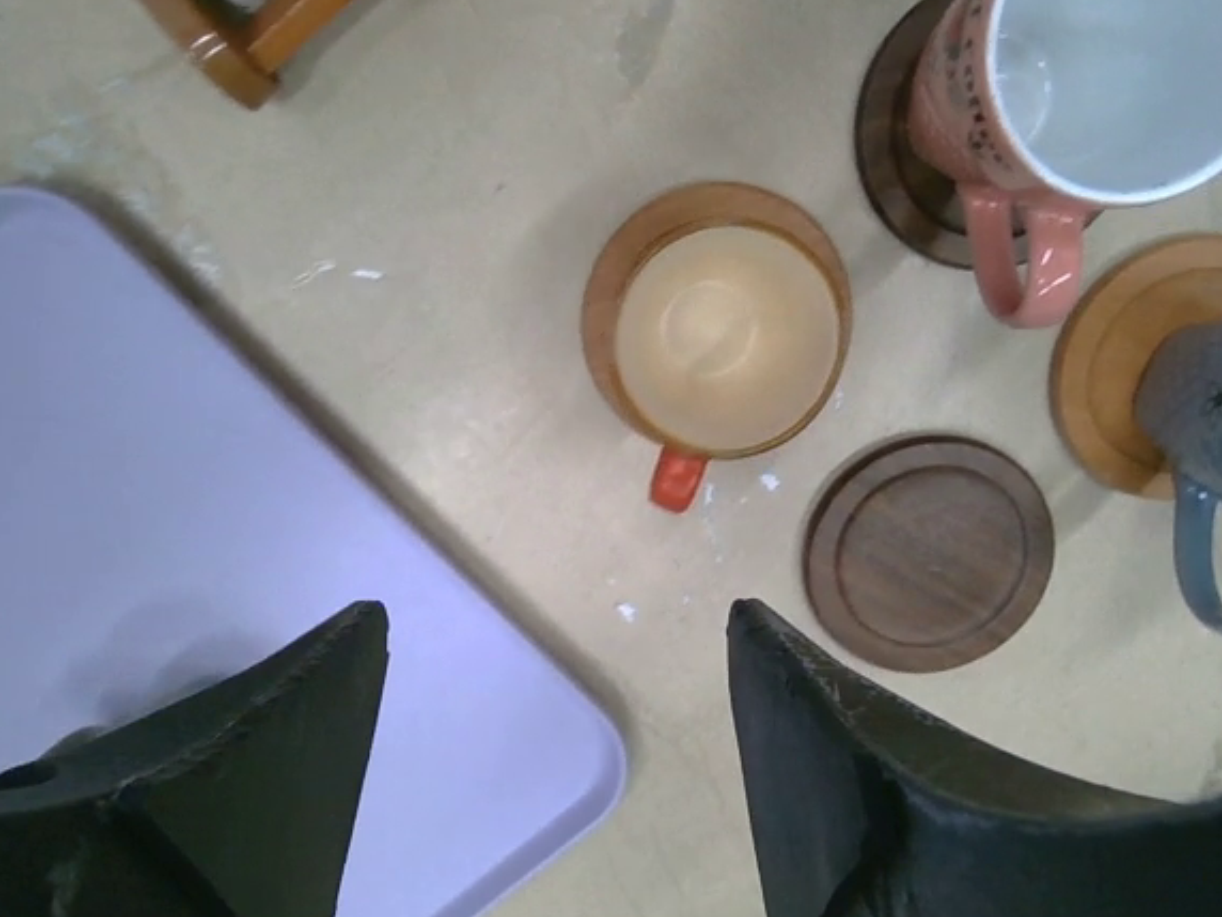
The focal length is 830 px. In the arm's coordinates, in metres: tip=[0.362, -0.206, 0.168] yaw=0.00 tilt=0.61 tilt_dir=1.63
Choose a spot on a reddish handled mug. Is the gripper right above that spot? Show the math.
Reddish handled mug: at (1088, 84)
Going straight down, the gripper lands at: (591, 453)
Error right in the picture ≈ 0.144 m
Error up in the picture ≈ 0.116 m
Picture right, in the arm's axes = (cos(yaw), sin(yaw)) = (cos(0.00), sin(0.00)) = (1.000, 0.000)
Picture up, in the arm's axes = (-sin(yaw), cos(yaw)) = (0.000, 1.000)
Move = error right × picture right + error up × picture up = 0.144 × (1.000, 0.000) + 0.116 × (0.000, 1.000) = (0.144, 0.116) m
Target = tip + move = (0.362, -0.206) + (0.144, 0.116) = (0.506, -0.090) m
Distance to move = √(0.144² + 0.116²) = 0.185 m
Lined up (within 0.02 m)? 0.185 ≥ 0.02, so no
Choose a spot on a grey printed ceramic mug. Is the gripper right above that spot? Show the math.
Grey printed ceramic mug: at (1205, 396)
Going straight down, the gripper lands at: (591, 453)
Error right in the picture ≈ 0.180 m
Error up in the picture ≈ 0.029 m
Picture right, in the arm's axes = (cos(yaw), sin(yaw)) = (cos(0.00), sin(0.00)) = (1.000, 0.000)
Picture up, in the arm's axes = (-sin(yaw), cos(yaw)) = (0.000, 1.000)
Move = error right × picture right + error up × picture up = 0.180 × (1.000, 0.000) + 0.029 × (0.000, 1.000) = (0.180, 0.029) m
Target = tip + move = (0.362, -0.206) + (0.180, 0.029) = (0.542, -0.177) m
Distance to move = √(0.180² + 0.029²) = 0.182 m
Lined up (within 0.02 m)? 0.182 ≥ 0.02, so no
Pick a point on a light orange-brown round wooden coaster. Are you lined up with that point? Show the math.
Light orange-brown round wooden coaster: at (1197, 278)
Going straight down, the gripper lands at: (591, 453)
Error right in the picture ≈ 0.200 m
Error up in the picture ≈ 0.063 m
Picture right, in the arm's axes = (cos(yaw), sin(yaw)) = (cos(0.00), sin(0.00)) = (1.000, 0.000)
Picture up, in the arm's axes = (-sin(yaw), cos(yaw)) = (0.000, 1.000)
Move = error right × picture right + error up × picture up = 0.200 × (1.000, 0.000) + 0.063 × (0.000, 1.000) = (0.200, 0.063) m
Target = tip + move = (0.362, -0.206) + (0.200, 0.063) = (0.562, -0.143) m
Distance to move = √(0.200² + 0.063²) = 0.210 m
Lined up (within 0.02 m)? 0.210 ≥ 0.02, so no
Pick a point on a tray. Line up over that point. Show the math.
Tray: at (133, 522)
Going straight down, the gripper lands at: (591, 453)
Error right in the picture ≈ -0.168 m
Error up in the picture ≈ -0.027 m
Picture right, in the arm's axes = (cos(yaw), sin(yaw)) = (cos(0.00), sin(0.00)) = (1.000, 0.000)
Picture up, in the arm's axes = (-sin(yaw), cos(yaw)) = (0.000, 1.000)
Move = error right × picture right + error up × picture up = -0.168 × (1.000, 0.000) + (-0.027) × (0.000, 1.000) = (-0.168, -0.027) m
Target = tip + move = (0.362, -0.206) + (-0.168, -0.027) = (0.194, -0.233) m
Distance to move = √((-0.168)² + (-0.027)²) = 0.170 m
Lined up already (within 0.02 m)? 0.170 ≥ 0.02, so no
